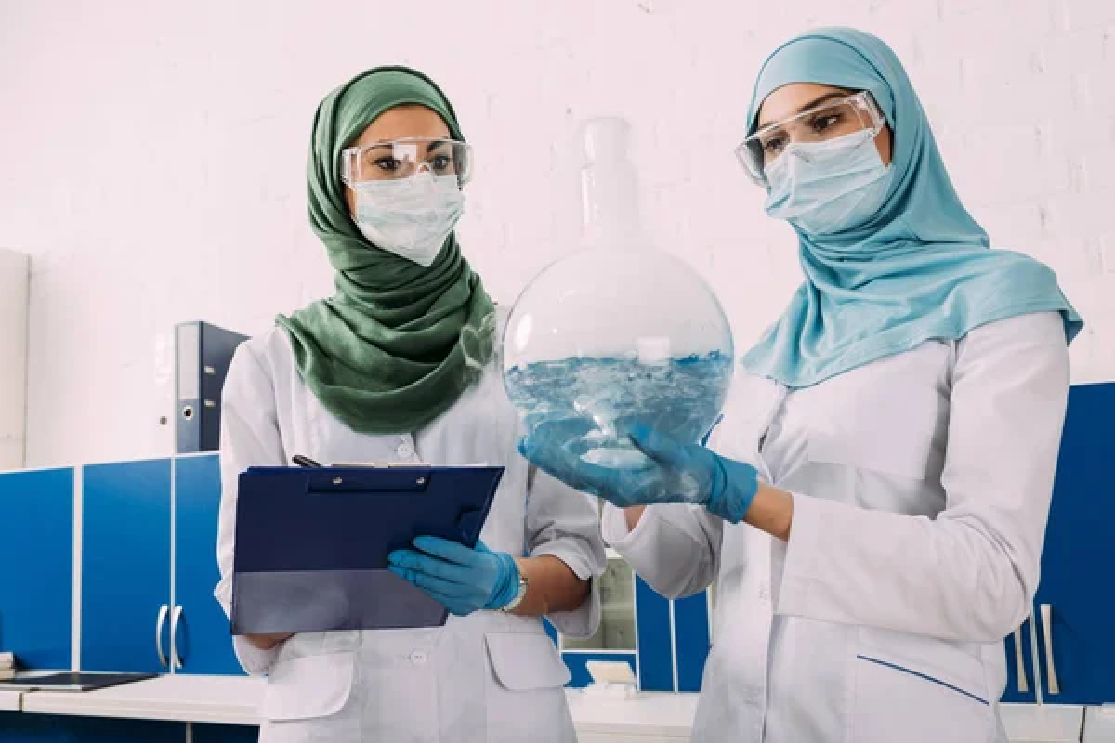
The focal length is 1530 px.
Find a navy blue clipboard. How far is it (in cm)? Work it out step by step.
Position in the image: (346, 543)
Edge pixels: (233, 580), (495, 493)
Apparent size = sqrt((495 - 233)^2 + (580 - 493)^2) = 276 px
Actual size ≈ 26.2 cm
Depth = focal length * actual size / apparent size = 1530 * 26.2 / 276 = 145.2 cm
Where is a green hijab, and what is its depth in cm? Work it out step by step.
Position in the image: (385, 294)
Edge pixels: (363, 75), (400, 431)
Apparent size = sqrt((400 - 363)^2 + (431 - 75)^2) = 358 px
Actual size ≈ 41.7 cm
Depth = focal length * actual size / apparent size = 1530 * 41.7 / 358 = 178.2 cm
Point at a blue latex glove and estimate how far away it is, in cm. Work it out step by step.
Position in the image: (651, 480)
Edge pixels: (519, 448), (755, 491)
Apparent size = sqrt((755 - 519)^2 + (491 - 448)^2) = 240 px
Actual size ≈ 21.6 cm
Depth = focal length * actual size / apparent size = 1530 * 21.6 / 240 = 137.7 cm
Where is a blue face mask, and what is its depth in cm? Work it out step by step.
Position in the image: (827, 184)
Edge pixels: (766, 201), (891, 168)
Apparent size = sqrt((891 - 766)^2 + (201 - 168)^2) = 129 px
Actual size ≈ 14.2 cm
Depth = focal length * actual size / apparent size = 1530 * 14.2 / 129 = 168.4 cm
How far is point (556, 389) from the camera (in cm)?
133.6
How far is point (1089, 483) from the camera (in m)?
2.369
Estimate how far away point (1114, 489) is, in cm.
235.3
